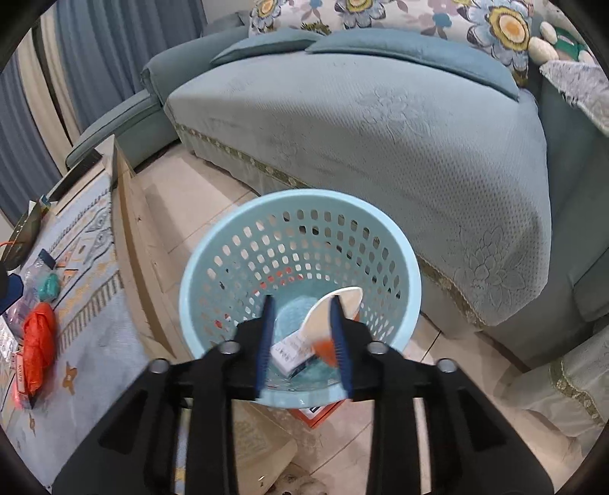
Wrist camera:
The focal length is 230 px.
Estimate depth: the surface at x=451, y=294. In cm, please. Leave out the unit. 36.7
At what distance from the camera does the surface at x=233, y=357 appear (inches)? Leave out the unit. 2.9
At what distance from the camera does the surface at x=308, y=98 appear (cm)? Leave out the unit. 36.6
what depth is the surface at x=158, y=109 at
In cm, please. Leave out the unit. 105.1
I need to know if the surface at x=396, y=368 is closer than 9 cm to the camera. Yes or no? yes
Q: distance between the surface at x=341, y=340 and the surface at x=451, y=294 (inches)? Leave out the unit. 15.0
